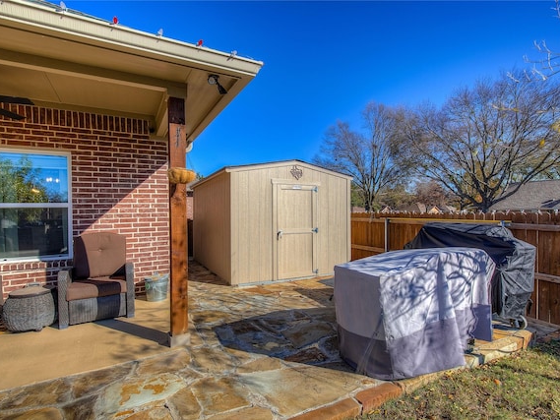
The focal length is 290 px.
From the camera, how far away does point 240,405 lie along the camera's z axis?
207 centimetres

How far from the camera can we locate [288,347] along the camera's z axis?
9.95 feet

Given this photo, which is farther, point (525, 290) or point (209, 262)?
point (209, 262)

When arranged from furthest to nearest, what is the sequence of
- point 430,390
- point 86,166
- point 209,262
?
point 209,262 → point 86,166 → point 430,390

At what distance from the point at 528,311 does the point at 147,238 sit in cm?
586

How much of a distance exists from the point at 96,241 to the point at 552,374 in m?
5.38

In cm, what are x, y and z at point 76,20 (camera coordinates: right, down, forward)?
(-155, -144, 215)

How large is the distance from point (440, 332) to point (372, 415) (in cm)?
96

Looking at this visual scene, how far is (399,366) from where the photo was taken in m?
2.41

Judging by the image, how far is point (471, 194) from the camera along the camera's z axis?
64.5ft

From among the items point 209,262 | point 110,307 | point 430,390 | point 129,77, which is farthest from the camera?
point 209,262

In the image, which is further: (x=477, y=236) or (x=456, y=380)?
(x=477, y=236)

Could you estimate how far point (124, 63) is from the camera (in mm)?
2640

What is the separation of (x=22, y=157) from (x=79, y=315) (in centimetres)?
240

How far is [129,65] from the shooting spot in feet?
8.81

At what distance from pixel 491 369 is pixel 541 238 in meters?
2.51

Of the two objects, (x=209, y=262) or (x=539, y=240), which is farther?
(x=209, y=262)

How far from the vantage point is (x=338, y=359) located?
2792 millimetres

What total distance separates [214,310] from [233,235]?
176 cm

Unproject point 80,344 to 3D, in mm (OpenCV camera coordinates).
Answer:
(-2105, 1418, 2989)

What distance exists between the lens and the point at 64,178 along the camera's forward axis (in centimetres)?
424

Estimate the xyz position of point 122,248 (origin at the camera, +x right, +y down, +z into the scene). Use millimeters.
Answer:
(-2331, 566, 4216)

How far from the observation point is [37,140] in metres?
3.98
